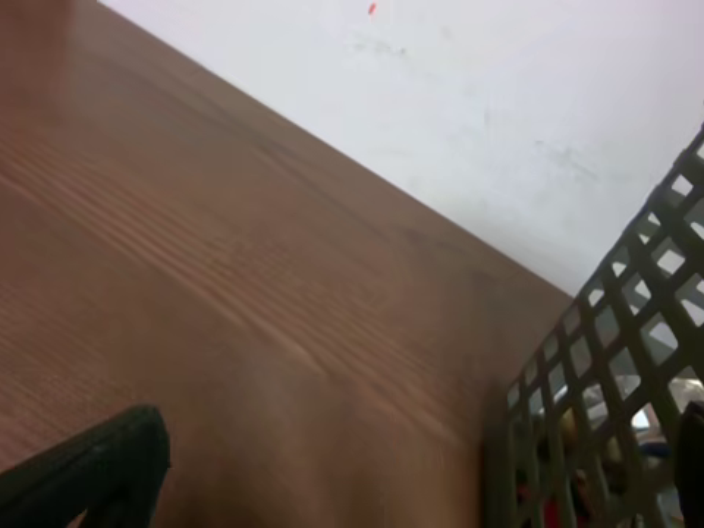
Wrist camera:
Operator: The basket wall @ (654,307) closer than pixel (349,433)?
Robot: yes
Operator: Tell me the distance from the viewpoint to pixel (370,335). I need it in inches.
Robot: 14.7in
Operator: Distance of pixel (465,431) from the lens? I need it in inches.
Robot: 13.3in
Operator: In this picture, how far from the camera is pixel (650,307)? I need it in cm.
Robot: 20.6cm
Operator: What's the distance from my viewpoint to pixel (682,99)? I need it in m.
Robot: 0.480m
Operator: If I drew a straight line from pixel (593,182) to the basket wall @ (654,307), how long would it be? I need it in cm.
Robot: 39.2cm
